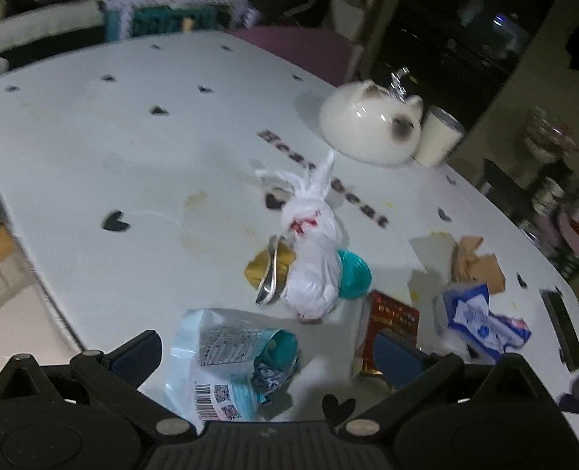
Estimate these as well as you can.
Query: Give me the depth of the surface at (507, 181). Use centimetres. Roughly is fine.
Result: approximately 171 cm
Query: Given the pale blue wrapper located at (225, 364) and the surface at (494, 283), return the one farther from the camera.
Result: the surface at (494, 283)
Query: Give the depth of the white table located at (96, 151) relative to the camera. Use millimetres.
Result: approximately 316 mm
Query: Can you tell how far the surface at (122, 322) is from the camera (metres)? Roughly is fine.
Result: approximately 0.21 m
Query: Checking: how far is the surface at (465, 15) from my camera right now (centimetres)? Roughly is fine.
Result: approximately 170 cm
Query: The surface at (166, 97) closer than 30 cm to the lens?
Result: no
